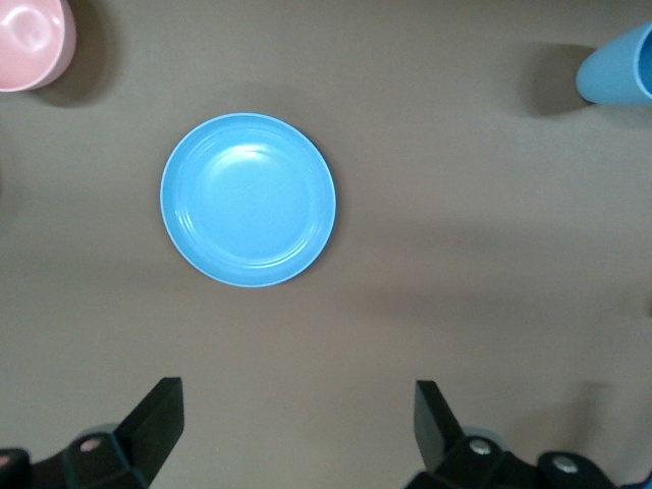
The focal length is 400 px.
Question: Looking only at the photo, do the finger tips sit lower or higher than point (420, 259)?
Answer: In the photo, the finger tips appear lower than point (420, 259).

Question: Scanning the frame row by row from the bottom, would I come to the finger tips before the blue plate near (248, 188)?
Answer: Yes.

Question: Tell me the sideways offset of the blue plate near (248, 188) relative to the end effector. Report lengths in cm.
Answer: To line the gripper up with the blue plate near (248, 188), it needs to move 8.1 cm to the left.

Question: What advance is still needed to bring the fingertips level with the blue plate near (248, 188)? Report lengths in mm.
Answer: Depth-wise, along the approach, the blue plate near (248, 188) lies in front of the fingers by 312 mm.

